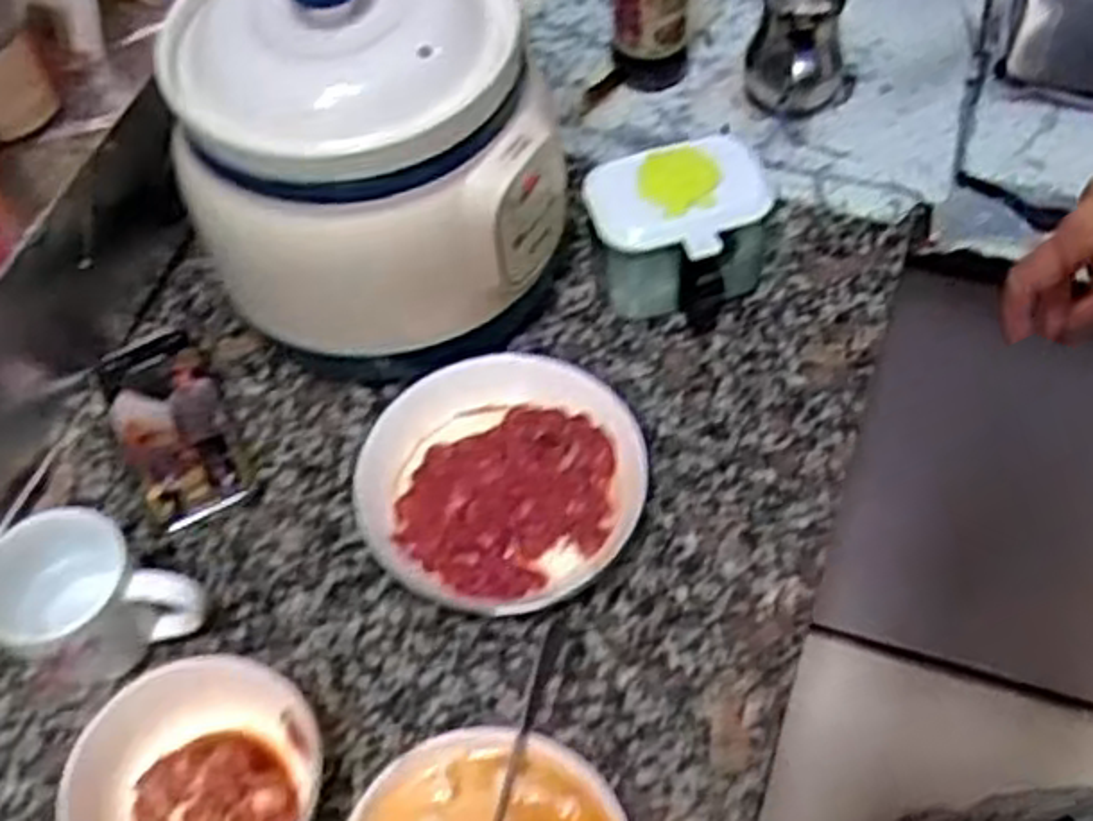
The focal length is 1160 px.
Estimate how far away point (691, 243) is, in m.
0.726
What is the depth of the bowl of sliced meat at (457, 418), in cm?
71.4
